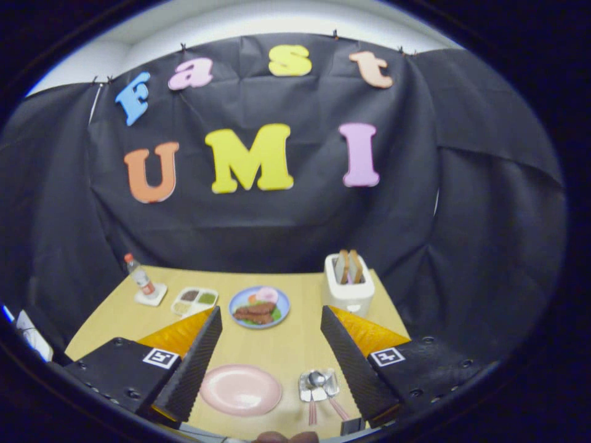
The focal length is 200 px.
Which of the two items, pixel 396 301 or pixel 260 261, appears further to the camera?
pixel 396 301

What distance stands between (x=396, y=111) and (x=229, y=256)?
1.10m

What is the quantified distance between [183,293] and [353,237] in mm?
780

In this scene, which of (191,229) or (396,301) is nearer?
(191,229)

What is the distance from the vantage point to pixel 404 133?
29.32 inches

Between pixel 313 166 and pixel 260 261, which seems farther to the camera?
pixel 260 261

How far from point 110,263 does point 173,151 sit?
81.2 centimetres

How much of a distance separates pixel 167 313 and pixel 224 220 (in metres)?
0.49

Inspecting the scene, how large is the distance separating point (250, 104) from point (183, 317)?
93.7 cm

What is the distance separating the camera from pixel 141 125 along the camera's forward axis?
60.4 centimetres

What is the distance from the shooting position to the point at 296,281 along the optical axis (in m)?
0.73

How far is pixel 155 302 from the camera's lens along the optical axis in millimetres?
528

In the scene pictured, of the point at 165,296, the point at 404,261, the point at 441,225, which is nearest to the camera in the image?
the point at 165,296

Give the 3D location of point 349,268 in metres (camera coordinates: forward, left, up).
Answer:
(0.550, -0.161, -0.156)

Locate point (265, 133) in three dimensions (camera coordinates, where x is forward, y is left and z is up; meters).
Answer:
(0.704, 0.110, 0.397)

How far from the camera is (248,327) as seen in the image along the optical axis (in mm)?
481

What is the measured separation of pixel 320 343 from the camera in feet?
1.44

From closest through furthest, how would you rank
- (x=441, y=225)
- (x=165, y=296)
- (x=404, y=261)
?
(x=165, y=296) < (x=441, y=225) < (x=404, y=261)

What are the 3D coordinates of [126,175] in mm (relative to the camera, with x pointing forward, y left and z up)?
(668, 806, 268)

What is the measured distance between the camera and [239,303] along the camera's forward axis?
0.59 meters

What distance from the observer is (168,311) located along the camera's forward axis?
512mm

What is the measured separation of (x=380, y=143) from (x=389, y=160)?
0.348 feet

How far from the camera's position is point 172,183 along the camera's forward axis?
0.72 meters
